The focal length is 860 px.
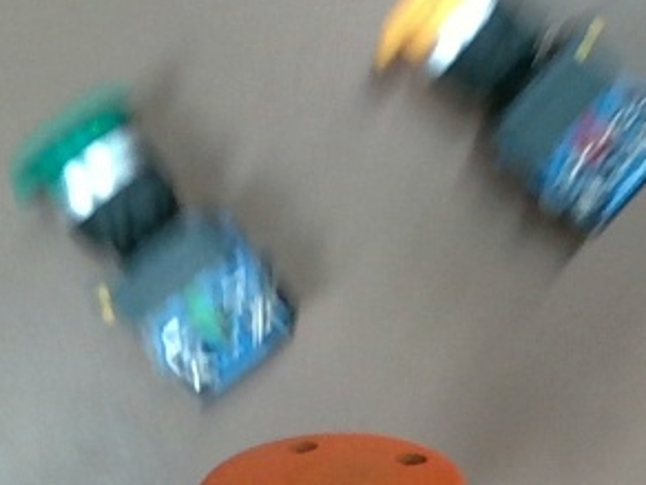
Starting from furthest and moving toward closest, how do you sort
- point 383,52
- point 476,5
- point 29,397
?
point 29,397
point 383,52
point 476,5

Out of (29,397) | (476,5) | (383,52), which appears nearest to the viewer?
(476,5)

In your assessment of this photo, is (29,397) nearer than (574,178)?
No

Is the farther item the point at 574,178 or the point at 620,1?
the point at 620,1

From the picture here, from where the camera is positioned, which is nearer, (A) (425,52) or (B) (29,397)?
(A) (425,52)

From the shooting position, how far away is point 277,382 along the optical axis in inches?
9.99

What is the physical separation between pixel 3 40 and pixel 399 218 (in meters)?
0.122

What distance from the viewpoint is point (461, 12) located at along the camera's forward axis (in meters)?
0.213

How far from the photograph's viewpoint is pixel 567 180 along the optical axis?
21.5cm

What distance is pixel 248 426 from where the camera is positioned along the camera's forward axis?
10.05 inches

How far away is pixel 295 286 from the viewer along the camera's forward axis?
0.824 feet

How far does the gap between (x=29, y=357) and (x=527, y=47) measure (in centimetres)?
16.6

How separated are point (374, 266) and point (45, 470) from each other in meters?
0.115

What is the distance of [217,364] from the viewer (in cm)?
22.6

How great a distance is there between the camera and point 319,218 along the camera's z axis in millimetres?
249

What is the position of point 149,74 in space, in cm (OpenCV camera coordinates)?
(-4.9, -4.7, 24.8)

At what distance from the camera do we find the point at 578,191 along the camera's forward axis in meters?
0.215

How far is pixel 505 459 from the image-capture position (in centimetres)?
25.1

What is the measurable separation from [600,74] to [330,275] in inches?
3.67

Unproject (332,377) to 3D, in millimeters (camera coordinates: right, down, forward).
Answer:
(3, 40, 252)

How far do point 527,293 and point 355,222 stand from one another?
5.4 cm

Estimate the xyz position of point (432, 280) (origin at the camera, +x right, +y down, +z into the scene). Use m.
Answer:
(0.032, 0.011, 0.248)

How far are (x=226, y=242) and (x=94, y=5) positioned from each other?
79 mm
